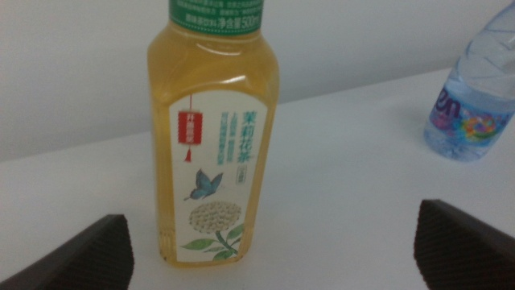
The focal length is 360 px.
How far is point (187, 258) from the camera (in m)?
0.229
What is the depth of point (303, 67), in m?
0.485
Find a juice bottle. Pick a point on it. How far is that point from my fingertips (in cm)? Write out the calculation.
Where the fingertips would meet: at (272, 234), depth ≈ 11.9 cm
Juice bottle: at (214, 153), depth ≈ 17.4 cm
Forward = object depth - fingertip depth = 17.4 - 11.9 = 5.5 cm
Right of the fingertips ≈ -2.6 cm
Down from the fingertips ≈ -2.5 cm
Straight-line distance = √(forward² + right² + down²) = √(5.5² + (-2.6)² + (-2.5)²) = 6.6 cm
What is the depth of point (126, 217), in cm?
28.1
